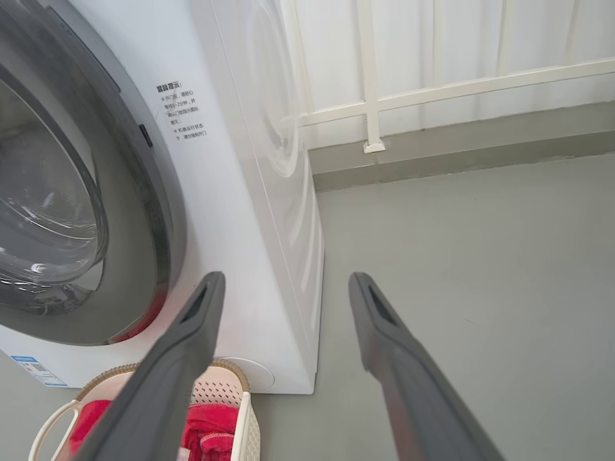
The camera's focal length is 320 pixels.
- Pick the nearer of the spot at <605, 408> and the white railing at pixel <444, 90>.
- That would be the spot at <605, 408>.
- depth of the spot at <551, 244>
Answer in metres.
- 0.727 m or so.
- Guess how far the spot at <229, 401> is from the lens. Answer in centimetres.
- Roughly 47.4 cm.
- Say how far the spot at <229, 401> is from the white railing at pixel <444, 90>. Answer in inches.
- They're about 42.5 in apart.
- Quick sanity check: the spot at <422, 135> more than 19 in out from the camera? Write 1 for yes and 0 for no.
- 1
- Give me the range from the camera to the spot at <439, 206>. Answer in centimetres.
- Close to 94.9 cm.
